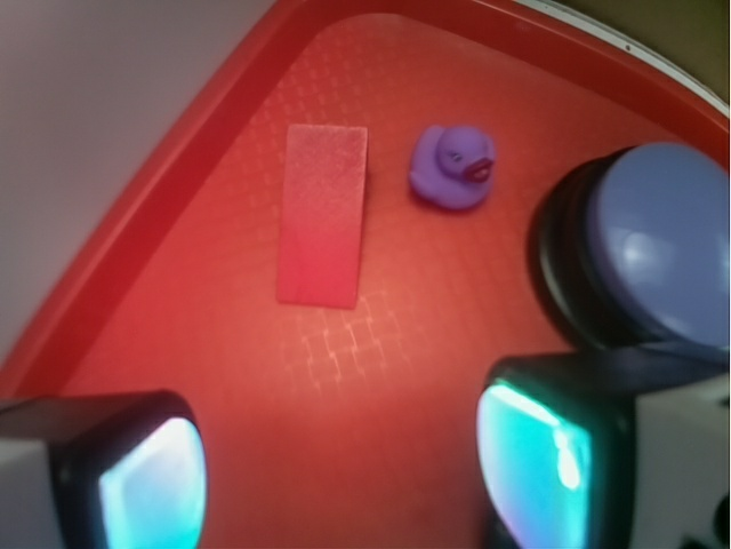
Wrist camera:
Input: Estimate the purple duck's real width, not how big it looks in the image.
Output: It's about 30mm across.
